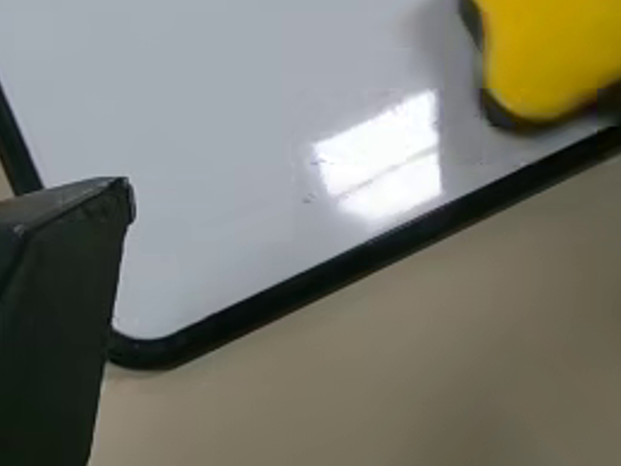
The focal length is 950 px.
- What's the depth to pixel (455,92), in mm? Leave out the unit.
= 176
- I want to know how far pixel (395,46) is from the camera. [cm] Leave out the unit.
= 17.6
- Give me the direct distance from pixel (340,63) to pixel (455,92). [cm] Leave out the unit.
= 2.2
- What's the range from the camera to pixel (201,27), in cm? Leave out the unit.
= 17.2
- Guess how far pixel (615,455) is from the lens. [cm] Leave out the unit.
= 15.8
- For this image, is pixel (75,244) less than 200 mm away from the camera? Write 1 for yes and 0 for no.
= 1
